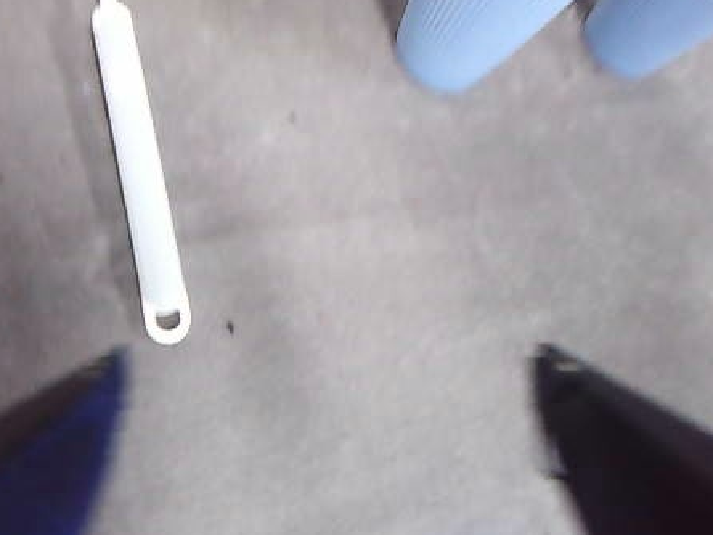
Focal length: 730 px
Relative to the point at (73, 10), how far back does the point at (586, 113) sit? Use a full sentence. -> Relative to the camera, the point at (586, 113) is deeper than the point at (73, 10) by 0.094 m.
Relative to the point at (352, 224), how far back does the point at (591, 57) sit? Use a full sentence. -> Relative to the camera, the point at (591, 57) is deeper than the point at (352, 224) by 0.107 m.
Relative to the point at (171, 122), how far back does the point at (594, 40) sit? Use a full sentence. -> Relative to the camera, the point at (594, 40) is deeper than the point at (171, 122) by 0.112 m.
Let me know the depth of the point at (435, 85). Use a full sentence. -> The point at (435, 85) has a depth from the camera of 0.415 m.
